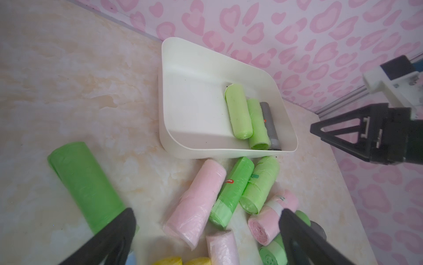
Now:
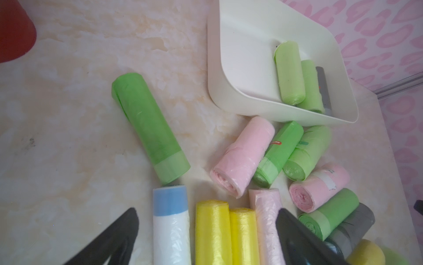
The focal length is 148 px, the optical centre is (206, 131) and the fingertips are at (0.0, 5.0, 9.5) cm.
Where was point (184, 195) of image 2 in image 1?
[133, 263]
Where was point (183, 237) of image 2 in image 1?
out of view
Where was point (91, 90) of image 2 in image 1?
[25, 163]
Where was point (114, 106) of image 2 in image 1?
[53, 177]
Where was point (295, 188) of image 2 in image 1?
[252, 222]
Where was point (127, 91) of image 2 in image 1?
[64, 164]
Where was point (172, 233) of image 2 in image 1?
out of view
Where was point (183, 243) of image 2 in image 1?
out of view
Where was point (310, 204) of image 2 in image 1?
[266, 237]
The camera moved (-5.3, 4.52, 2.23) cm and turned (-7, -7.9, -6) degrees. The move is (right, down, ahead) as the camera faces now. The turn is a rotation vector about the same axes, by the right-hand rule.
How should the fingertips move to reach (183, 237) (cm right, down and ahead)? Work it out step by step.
Same point in image 1: out of view, so can't triangulate
Depth by eye: about 17.3 cm
Right of the camera: about -2.7 cm
Down from the camera: about 11.5 cm
Offset = (right, down, depth) - fingertips = (-2.7, 11.5, 17.3) - (0.0, 5.0, 9.5) = (-2.7, 6.5, 7.8) cm
Between the fingers? no
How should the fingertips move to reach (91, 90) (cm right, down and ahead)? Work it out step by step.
Same point in image 1: (25, 163)
Lens distortion: small, but non-square pixels can throw off triangulation
Depth by eye: about 21.3 cm
Right of the camera: about -16.6 cm
Down from the camera: about -5.6 cm
Offset = (right, down, depth) - fingertips = (-16.6, -5.6, 21.3) - (0.0, 5.0, 9.5) = (-16.6, -10.6, 11.8) cm
Between the fingers? no
